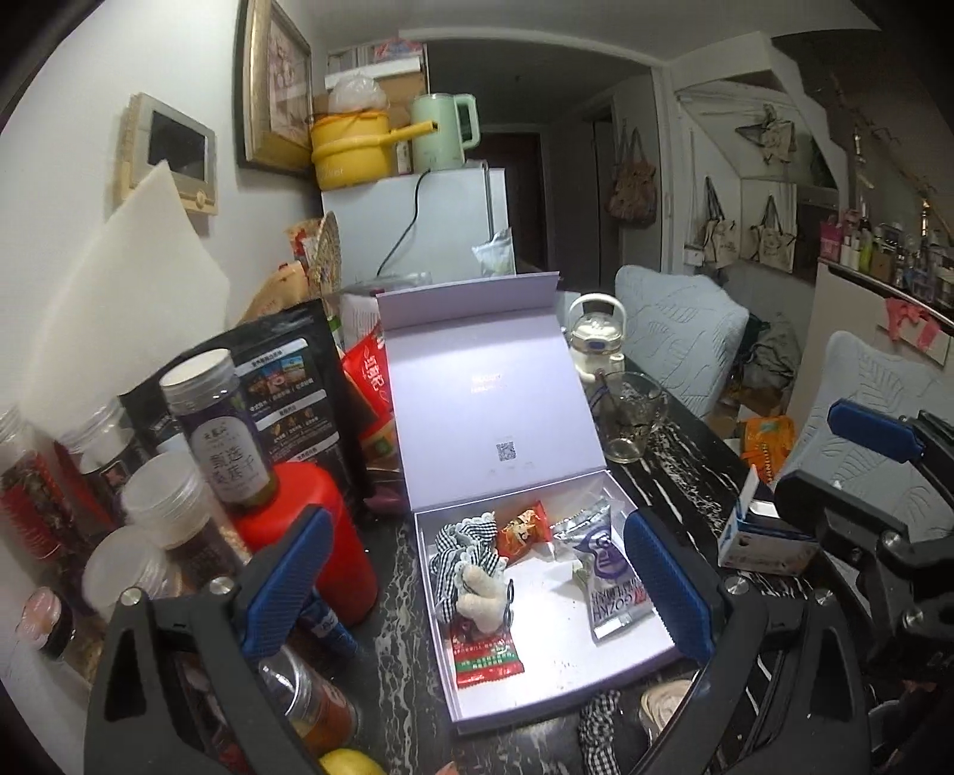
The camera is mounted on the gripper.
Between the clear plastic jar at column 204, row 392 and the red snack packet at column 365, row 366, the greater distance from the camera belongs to the red snack packet.
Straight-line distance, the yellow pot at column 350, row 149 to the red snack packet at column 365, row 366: 64 cm.
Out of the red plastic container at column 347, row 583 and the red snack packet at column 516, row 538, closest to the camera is the red plastic container.
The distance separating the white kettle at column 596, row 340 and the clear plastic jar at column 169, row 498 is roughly 53 cm.
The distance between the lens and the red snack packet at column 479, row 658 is 26 cm.
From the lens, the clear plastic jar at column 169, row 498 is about 14 cm away.
